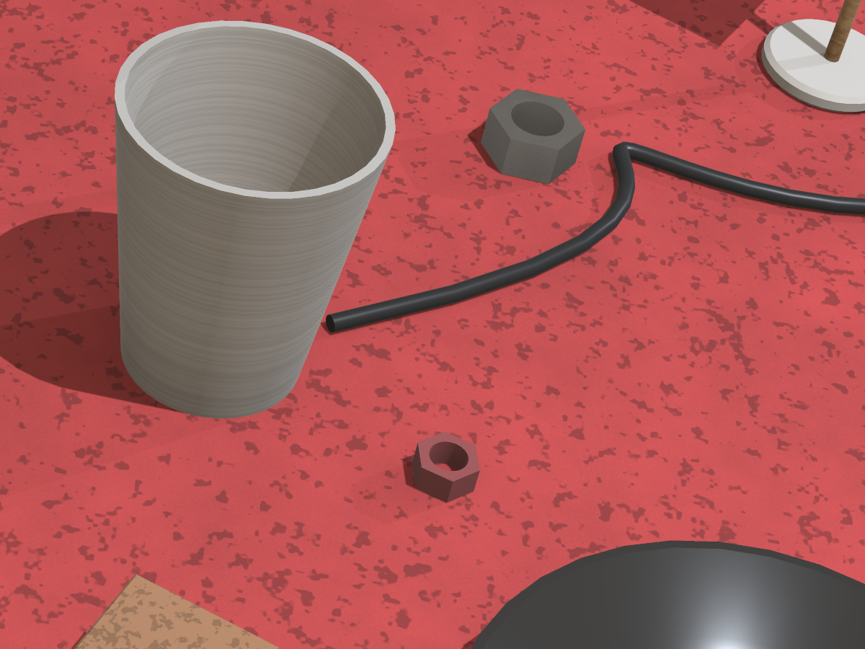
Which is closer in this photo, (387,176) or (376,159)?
(376,159)

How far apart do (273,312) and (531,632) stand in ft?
0.417

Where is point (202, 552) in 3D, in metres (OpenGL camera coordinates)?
(-0.071, -0.070, -0.738)

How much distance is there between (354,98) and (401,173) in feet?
0.440

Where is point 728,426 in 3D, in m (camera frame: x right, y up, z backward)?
(0.102, -0.035, -0.826)

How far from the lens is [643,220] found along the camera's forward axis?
0.900m

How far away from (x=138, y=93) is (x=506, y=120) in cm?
19.5

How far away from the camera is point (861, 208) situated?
92.4 cm

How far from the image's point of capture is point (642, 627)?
28.88 inches

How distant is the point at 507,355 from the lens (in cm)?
83.0

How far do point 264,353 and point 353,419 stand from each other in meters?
0.048

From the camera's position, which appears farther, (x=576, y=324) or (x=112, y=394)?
(x=576, y=324)

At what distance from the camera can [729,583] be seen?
74.5 cm

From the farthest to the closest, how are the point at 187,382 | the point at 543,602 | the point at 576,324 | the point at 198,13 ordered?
the point at 198,13 → the point at 576,324 → the point at 187,382 → the point at 543,602

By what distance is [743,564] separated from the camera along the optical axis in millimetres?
747

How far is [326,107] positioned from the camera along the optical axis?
0.769 meters

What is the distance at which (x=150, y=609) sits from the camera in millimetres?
674

